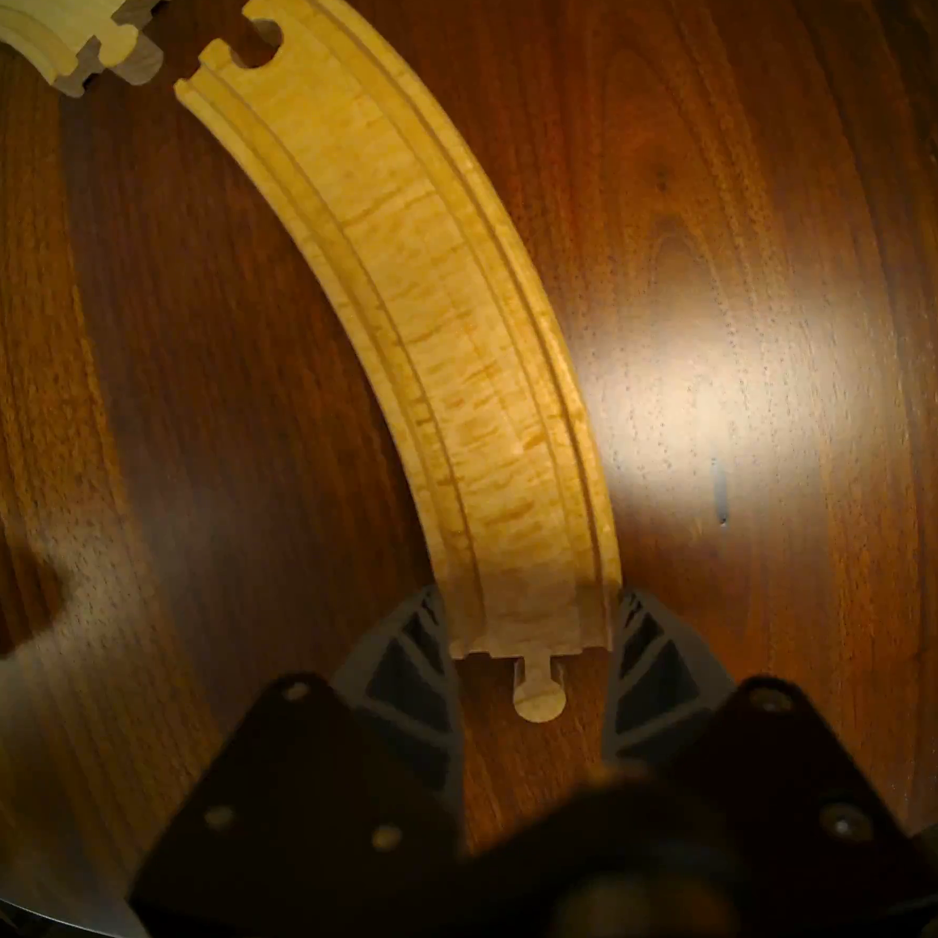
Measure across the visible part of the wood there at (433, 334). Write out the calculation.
True size: about 3.8 cm
Edges: (365, 369), (540, 282)
Size in pixels = sqrt((540 - 365)^2 + (369 - 282)^2) = 195 px
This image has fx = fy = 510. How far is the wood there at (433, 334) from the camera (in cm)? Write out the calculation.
Depth = focal length * true size / size in pixels = 510 * 3.8 / 195 = 9.9 cm
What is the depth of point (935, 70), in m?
0.105
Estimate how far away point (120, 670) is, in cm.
12.4
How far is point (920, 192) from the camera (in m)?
0.110
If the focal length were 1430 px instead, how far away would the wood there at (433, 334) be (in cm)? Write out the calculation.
Depth = focal length * true size / size in pixels = 1430 * 3.8 / 195 = 27.9 cm
